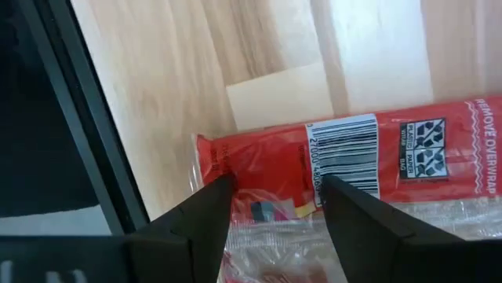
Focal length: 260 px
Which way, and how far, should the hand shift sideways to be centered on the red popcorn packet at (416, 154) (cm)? right: 5.2 cm
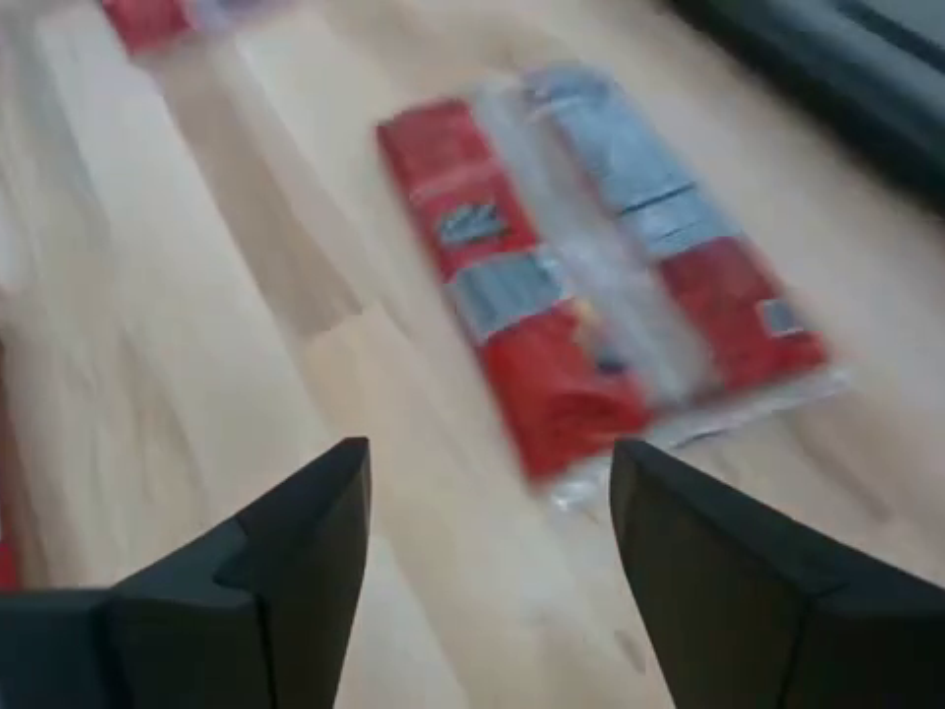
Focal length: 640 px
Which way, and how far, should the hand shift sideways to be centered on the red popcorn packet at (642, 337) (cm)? right: 5.4 cm
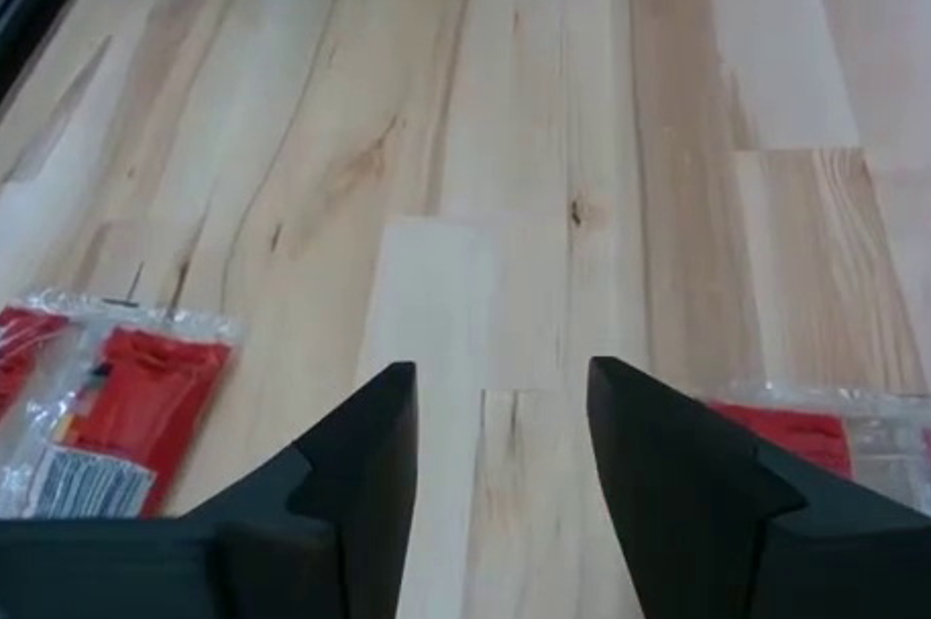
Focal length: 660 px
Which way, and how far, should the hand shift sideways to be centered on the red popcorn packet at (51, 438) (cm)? left: 13.8 cm
